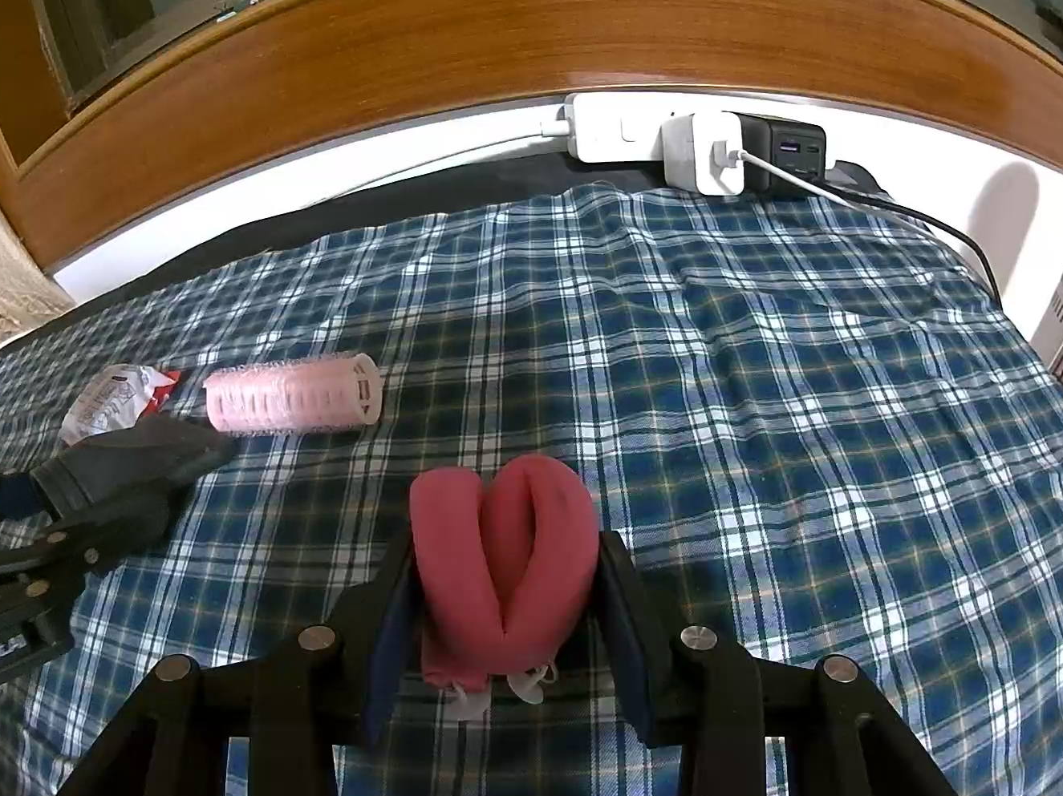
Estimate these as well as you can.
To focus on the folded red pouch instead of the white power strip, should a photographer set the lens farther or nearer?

nearer

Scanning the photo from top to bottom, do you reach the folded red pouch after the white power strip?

yes

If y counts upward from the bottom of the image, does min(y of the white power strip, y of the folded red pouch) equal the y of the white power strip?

no

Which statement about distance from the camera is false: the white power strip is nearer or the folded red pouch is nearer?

the white power strip is nearer

